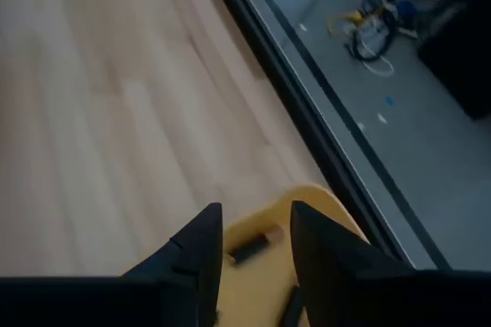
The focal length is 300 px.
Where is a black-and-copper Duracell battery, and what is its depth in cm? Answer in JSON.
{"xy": [251, 248], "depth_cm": 22.5}
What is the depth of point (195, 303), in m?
0.061
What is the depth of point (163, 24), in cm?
32.1
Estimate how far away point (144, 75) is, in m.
0.285
